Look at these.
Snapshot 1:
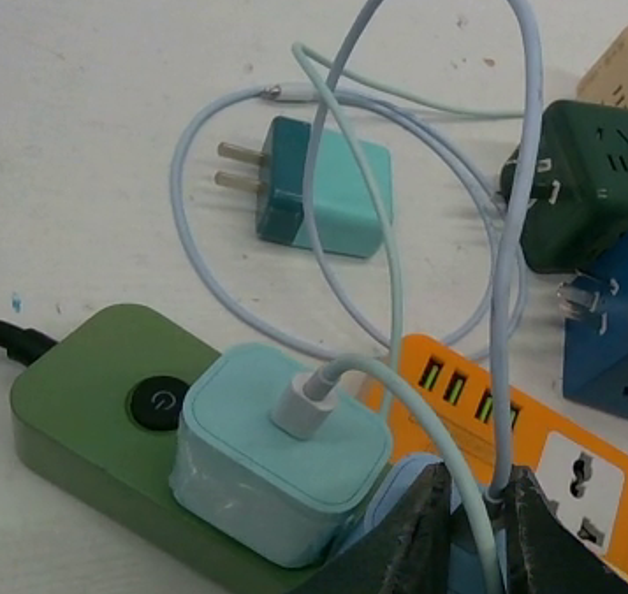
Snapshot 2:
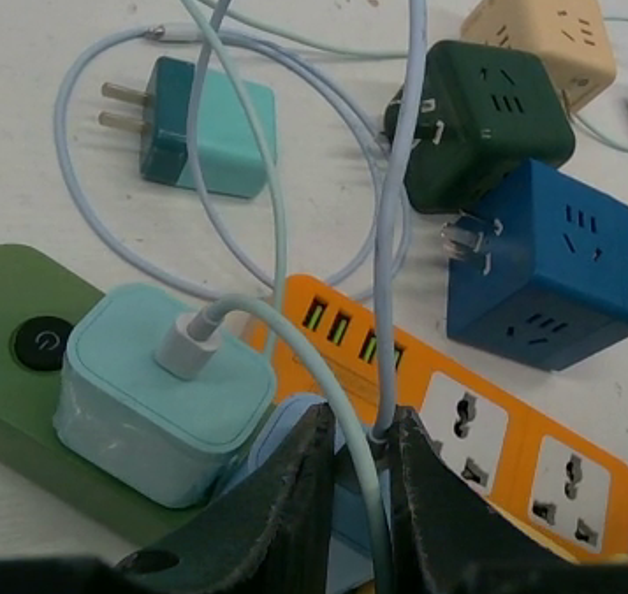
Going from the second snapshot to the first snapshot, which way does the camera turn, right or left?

Left.

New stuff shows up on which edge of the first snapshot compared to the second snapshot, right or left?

Left.

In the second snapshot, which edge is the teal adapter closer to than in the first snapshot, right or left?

Left.

